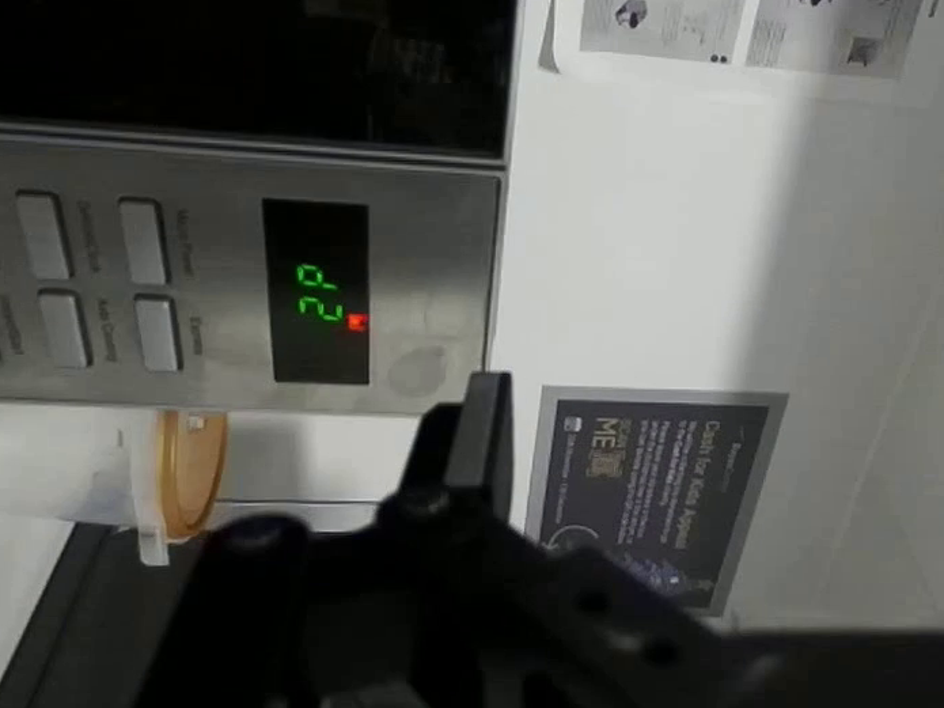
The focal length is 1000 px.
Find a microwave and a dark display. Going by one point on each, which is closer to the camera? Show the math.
Microwave: at (117, 22), depth ≈ 20.5 cm
Dark display: at (315, 233), depth ≈ 23.6 cm
Depths: 20.5 < 23.6
Closer to the camera: microwave
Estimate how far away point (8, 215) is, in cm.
22.7
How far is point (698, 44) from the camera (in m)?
0.720
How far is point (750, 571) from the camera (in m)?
1.077
